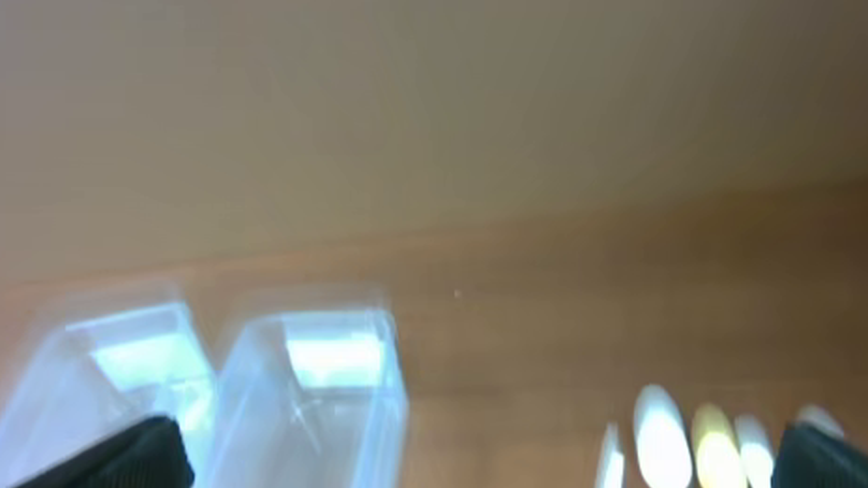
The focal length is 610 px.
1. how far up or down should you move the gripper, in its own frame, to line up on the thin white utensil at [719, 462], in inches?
Down by 10.8 in
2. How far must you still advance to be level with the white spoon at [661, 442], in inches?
Approximately 11.3 in
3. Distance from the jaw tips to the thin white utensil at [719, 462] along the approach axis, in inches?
Approximately 10.4 in
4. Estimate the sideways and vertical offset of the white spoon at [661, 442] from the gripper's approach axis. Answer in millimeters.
Right by 139 mm, then down by 276 mm
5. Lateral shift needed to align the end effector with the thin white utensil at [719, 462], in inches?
Right by 7.0 in
